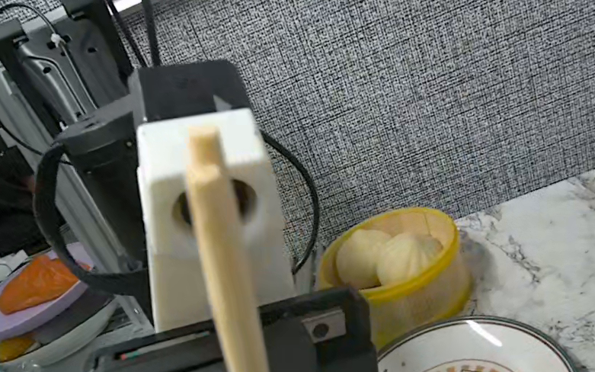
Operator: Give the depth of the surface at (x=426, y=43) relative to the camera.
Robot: 26.9 inches
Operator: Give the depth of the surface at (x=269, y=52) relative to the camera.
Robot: 27.6 inches
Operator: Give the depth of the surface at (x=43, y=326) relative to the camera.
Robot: 30.2 inches
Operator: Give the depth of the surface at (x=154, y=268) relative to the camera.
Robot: 5.9 inches
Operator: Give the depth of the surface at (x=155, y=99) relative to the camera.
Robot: 5.6 inches
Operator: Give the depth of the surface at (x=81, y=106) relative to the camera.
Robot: 14.8 inches
